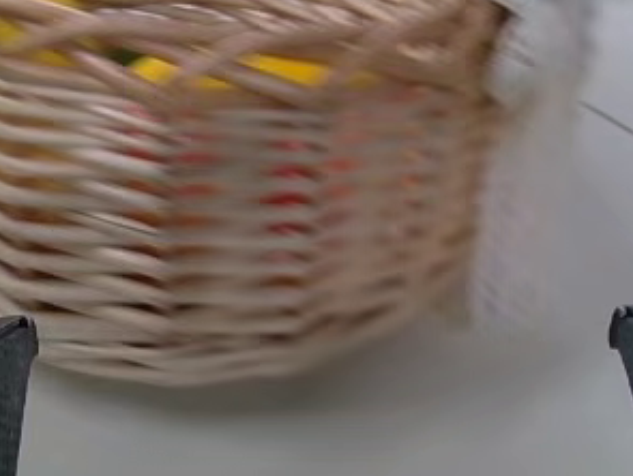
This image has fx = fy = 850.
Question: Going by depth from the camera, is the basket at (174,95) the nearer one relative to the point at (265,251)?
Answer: Yes

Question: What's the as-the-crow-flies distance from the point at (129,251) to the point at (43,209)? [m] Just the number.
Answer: 0.021

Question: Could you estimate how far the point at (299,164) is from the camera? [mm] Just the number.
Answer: 176

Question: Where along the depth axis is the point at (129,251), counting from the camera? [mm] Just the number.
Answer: 183

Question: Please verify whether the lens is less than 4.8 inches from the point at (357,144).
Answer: No

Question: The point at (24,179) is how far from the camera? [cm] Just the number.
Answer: 18.1

